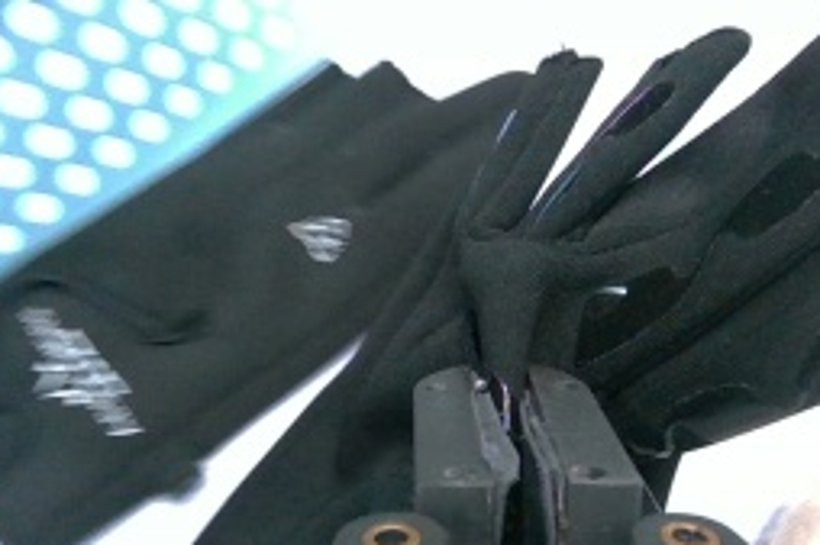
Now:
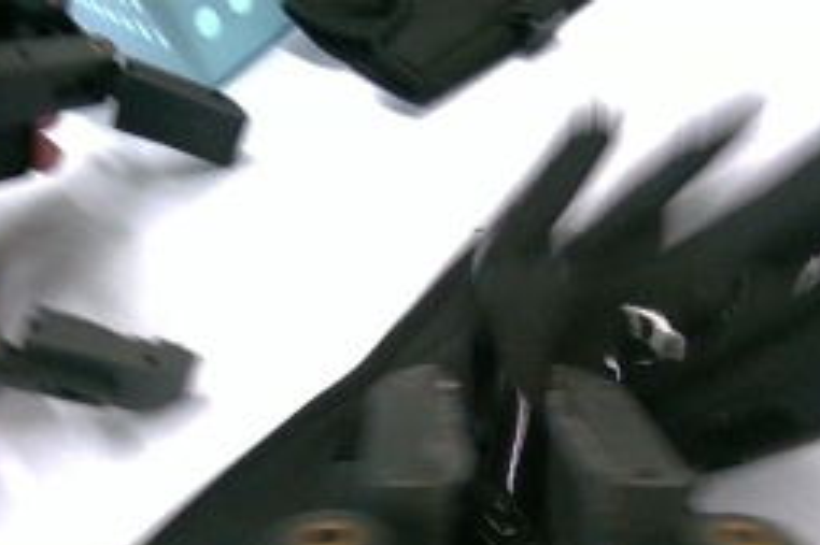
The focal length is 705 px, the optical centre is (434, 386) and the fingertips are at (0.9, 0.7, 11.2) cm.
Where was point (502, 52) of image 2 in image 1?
[146, 486]
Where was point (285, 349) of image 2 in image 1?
out of view
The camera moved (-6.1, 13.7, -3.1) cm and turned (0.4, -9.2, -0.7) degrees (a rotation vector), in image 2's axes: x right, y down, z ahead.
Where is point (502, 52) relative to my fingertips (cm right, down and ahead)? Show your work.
In image 1: (146, 486)
Lens distortion: small
With the camera's turn undone = (146, 486) rotated by (-0.4, 9.2, 0.7) degrees = (270, 483)
Parallax in y = 483 - 52 = 431 px
Pixels from centre = 483 - 386 = 97 px
Depth = (focal length * move down - pixels from centre * move ahead) / parallax = (705 * 13.7 - 97 * (-3.1)) / 431 = (9658.5 - (-300.7)) / 431 = 9959.2 / 431 = 23.1 cm
Right of the camera = (x - centre x) * depth / focal length = (502 - 434) * 23.1 / 705 = 2.2 cm
Down from the camera = (y - centre y) * depth / focal length = (52 - 386) * 23.1 / 705 = -10.9 cm
Offset = (right, down, depth) - fingertips = (2.2, -10.9, 23.1) - (0.9, 0.7, 11.2) = (1.3, -11.6, 11.9) cm
Would closing now pinch that exact spot? no
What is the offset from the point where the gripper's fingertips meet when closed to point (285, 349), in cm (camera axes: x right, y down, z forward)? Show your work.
In image 1: out of view, so can't triangulate
Depth by eye: about 19.1 cm
Right of the camera = (x - centre x) * depth / focal length = (285 - 434) * 19.1 / 705 = -4.0 cm
Down from the camera = (y - centre y) * depth / focal length = (349 - 386) * 19.1 / 705 = -1.0 cm
Offset = (right, down, depth) - fingertips = (-4.0, -1.0, 19.1) - (0.9, 0.7, 11.2) = (-4.9, -1.7, 7.9) cm
Would closing now pinch that exact spot? no
